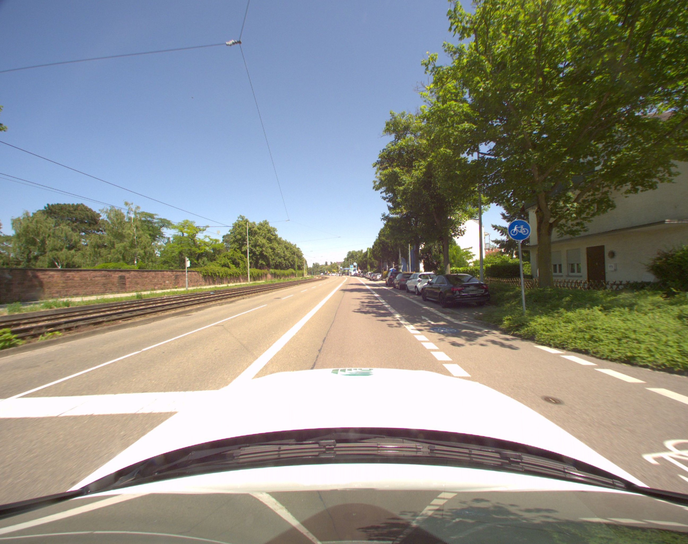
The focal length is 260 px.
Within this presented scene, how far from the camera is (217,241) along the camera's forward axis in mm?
56206

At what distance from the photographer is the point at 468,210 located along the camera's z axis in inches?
743

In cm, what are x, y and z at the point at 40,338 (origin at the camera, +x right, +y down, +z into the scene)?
(-858, 188, 717)

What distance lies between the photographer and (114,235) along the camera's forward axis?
39.7 meters

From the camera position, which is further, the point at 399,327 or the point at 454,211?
the point at 454,211

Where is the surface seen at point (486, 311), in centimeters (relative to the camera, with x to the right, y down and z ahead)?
(471, 138, 878)

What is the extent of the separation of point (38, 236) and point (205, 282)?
99.0 ft

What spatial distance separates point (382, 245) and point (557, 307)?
48.8 meters

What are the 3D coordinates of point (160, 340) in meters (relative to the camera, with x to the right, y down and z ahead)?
(-4.82, 1.77, 6.60)

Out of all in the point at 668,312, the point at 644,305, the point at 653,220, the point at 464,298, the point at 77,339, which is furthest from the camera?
the point at 653,220

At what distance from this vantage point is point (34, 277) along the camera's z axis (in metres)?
16.4

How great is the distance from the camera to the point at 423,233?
19.6 meters

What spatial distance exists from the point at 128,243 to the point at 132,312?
3729 centimetres

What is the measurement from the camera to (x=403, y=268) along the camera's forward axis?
166 ft

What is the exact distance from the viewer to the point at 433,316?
9467 mm

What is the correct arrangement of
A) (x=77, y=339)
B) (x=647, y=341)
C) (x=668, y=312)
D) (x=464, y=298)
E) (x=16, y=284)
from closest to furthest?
(x=647, y=341) → (x=668, y=312) → (x=77, y=339) → (x=464, y=298) → (x=16, y=284)

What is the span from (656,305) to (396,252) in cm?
4921

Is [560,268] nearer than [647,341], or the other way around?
[647,341]

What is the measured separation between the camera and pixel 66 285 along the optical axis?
18.2 metres

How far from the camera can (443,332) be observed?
22.2 ft

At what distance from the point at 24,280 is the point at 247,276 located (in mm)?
34639

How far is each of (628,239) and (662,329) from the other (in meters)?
11.8

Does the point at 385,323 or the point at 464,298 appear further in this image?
the point at 464,298
